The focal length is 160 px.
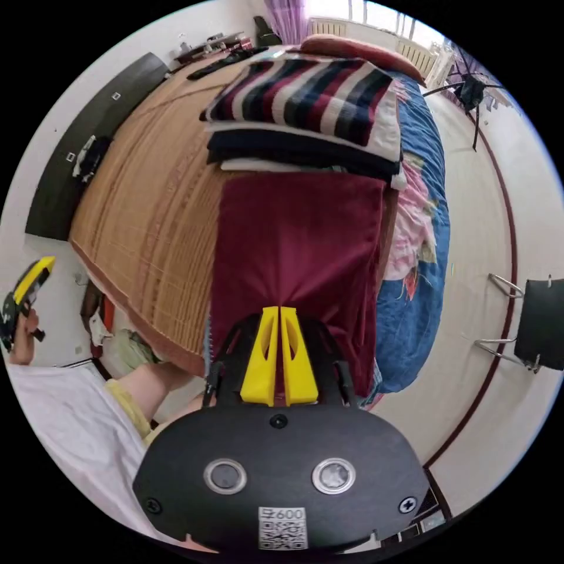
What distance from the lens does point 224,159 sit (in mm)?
340

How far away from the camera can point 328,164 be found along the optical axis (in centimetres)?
28.8

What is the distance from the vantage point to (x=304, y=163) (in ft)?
1.004

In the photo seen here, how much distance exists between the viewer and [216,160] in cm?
35.3

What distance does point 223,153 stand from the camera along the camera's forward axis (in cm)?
32.3

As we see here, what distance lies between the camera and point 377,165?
9.52 inches

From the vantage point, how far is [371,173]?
0.860ft

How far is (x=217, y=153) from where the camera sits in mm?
326
